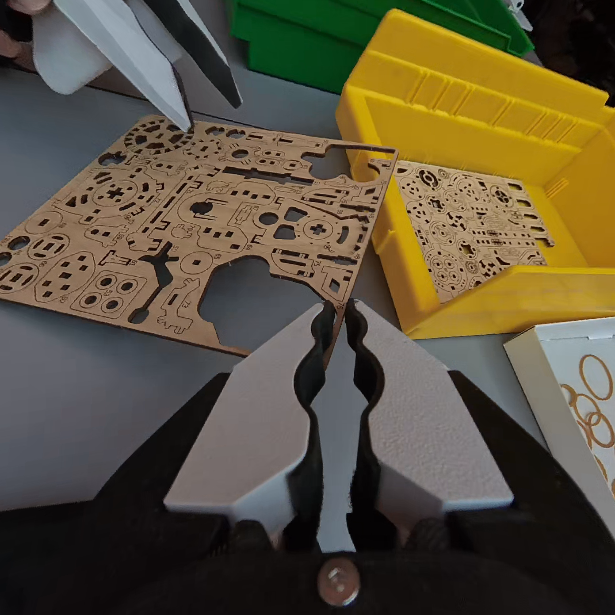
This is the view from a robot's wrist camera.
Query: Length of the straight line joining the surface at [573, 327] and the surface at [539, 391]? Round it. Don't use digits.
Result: eight centimetres
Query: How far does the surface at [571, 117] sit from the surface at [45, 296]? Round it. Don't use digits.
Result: forty-four centimetres
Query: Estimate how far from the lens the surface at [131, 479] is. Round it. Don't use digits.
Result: seven centimetres
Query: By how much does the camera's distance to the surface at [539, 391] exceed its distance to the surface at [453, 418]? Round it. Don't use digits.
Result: sixteen centimetres
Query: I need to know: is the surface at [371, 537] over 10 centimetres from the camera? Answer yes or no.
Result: yes
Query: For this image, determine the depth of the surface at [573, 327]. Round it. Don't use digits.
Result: twenty-seven centimetres
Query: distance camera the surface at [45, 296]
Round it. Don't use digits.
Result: eighteen centimetres
